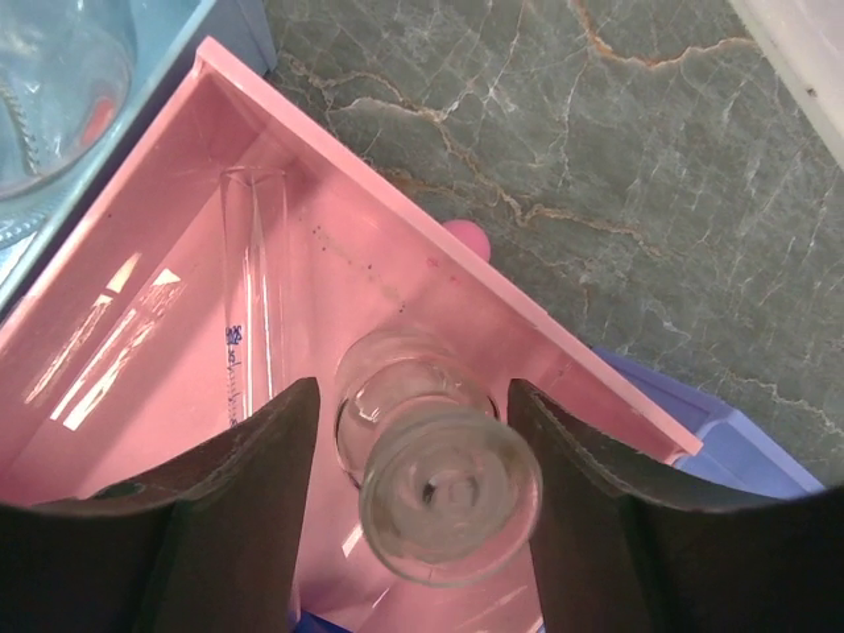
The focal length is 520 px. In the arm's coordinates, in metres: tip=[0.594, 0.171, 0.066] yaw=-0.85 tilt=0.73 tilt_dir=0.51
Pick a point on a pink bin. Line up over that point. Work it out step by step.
Pink bin: pixel (112, 346)
Going straight down, the gripper lands at: (413, 389)
Error right in the image ≈ -0.093 m
Error up in the image ≈ 0.007 m
Image right, in the arm's axes = (cos(yaw), sin(yaw)) = (cos(-0.85), sin(-0.85)) = (0.660, -0.751)
Image up, in the arm's axes = (-sin(yaw), cos(yaw)) = (0.751, 0.660)
Move = error right * image right + error up * image up = -0.093 * (0.660, -0.751) + 0.007 * (0.751, 0.660) = (-0.056, 0.074) m
New position = tip + move = (0.594, 0.171) + (-0.056, 0.074) = (0.538, 0.245) m
Length of the move = sqrt((-0.056)^2 + 0.074^2) = 0.093 m
Lined up before the move (within 0.02 m)? 0.093 >= 0.02, so no
